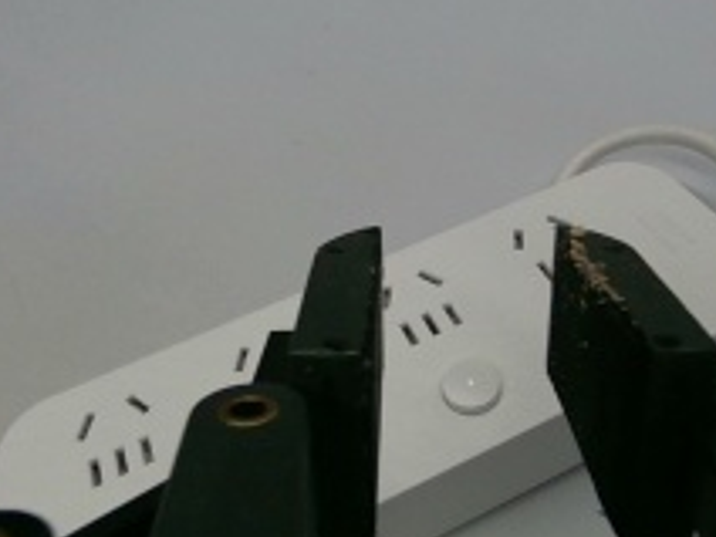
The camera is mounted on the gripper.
Query: How far away from the viewer does the spot at [65, 1] sit? Round it.
Result: approx. 44 cm
Query: How far does the spot at [352, 15] lie from the point of view of this shot? Round it.
Result: approx. 38 cm
Query: Taking the spot at [477, 400] as the closer one, how much farther is the spot at [312, 21]? Round it.
Result: approx. 21 cm
